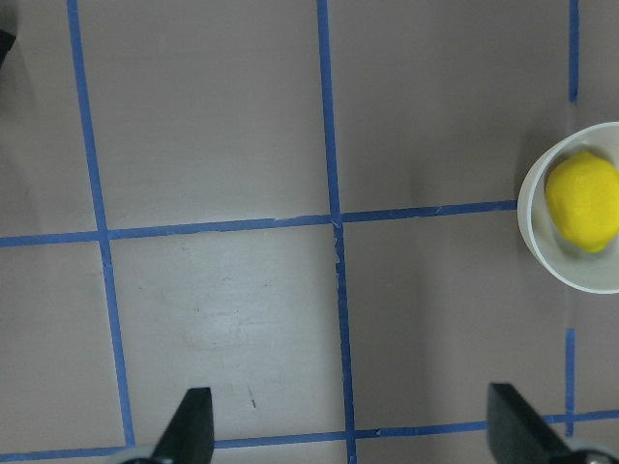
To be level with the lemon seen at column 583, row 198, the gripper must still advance 10in.
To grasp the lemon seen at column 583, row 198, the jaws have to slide right.
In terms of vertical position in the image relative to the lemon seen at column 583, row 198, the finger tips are further down.
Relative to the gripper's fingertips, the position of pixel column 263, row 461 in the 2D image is lower.
